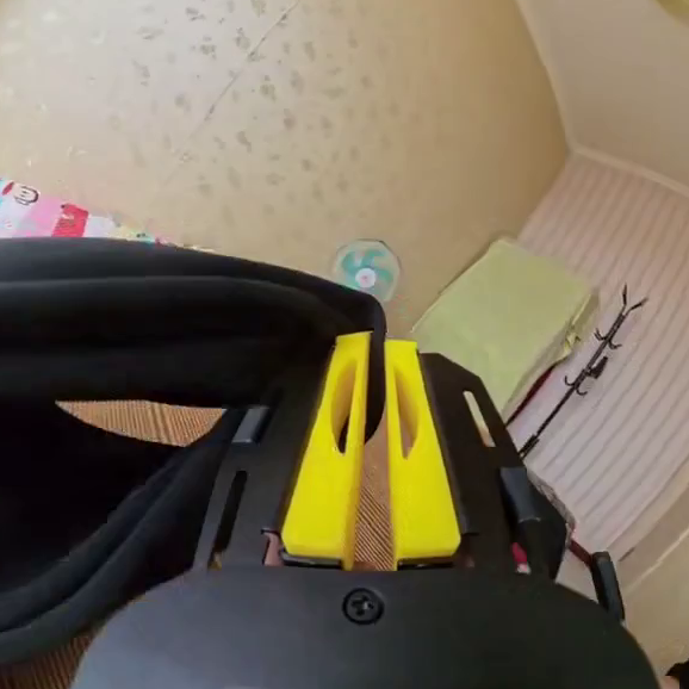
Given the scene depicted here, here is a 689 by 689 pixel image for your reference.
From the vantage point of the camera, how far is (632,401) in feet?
5.351

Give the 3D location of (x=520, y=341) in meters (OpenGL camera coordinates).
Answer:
(1.029, 0.018, -1.815)

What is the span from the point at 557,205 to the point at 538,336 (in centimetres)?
110.8

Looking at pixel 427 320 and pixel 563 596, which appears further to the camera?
pixel 427 320

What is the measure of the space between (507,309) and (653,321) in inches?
41.14

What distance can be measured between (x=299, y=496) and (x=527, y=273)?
85.76 inches

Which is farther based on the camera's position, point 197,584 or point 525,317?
point 525,317

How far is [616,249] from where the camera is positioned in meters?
1.776

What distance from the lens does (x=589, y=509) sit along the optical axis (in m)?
1.698

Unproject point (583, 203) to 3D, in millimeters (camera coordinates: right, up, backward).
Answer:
(1710, 1038, -1934)

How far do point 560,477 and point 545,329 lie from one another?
39.84 inches

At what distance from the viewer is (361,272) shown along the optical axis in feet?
4.663

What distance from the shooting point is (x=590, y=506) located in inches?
66.74

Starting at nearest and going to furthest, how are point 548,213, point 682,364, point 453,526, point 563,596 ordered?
point 563,596 → point 453,526 → point 682,364 → point 548,213

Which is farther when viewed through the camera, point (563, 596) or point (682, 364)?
point (682, 364)

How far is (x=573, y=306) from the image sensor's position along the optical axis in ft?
5.546

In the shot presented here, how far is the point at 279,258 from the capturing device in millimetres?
1441

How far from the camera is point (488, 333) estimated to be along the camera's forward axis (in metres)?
1.919

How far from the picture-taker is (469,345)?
1968mm

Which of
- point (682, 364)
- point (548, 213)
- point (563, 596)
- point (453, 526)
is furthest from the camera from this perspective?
point (548, 213)

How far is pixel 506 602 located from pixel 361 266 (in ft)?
4.661

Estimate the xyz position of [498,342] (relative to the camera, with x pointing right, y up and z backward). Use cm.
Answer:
(91.5, 1.1, -187.7)
